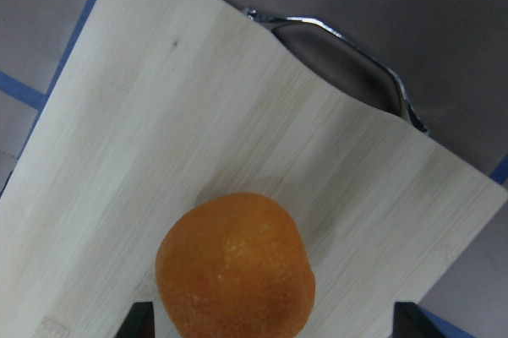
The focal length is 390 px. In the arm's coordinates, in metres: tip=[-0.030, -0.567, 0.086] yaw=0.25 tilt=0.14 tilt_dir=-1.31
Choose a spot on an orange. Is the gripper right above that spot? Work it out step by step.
Orange: at (236, 278)
Where the gripper would land: (270, 311)
Gap right in the picture ≈ -0.014 m
Gap up in the picture ≈ 0.016 m
Picture right, in the arm's axes = (cos(yaw), sin(yaw)) = (cos(0.25), sin(0.25)) = (0.969, 0.247)
Picture up, in the arm's axes = (-sin(yaw), cos(yaw)) = (-0.247, 0.969)
Move = gap right × picture right + gap up × picture up = -0.014 × (0.969, 0.247) + 0.016 × (-0.247, 0.969) = (-0.018, 0.012) m
New position = tip + move = (-0.030, -0.567) + (-0.018, 0.012) = (-0.048, -0.555) m
Length of the move = √((-0.018)² + 0.012²) = 0.022 m
Lined up (within 0.02 m)? 0.022 ≥ 0.02, so no
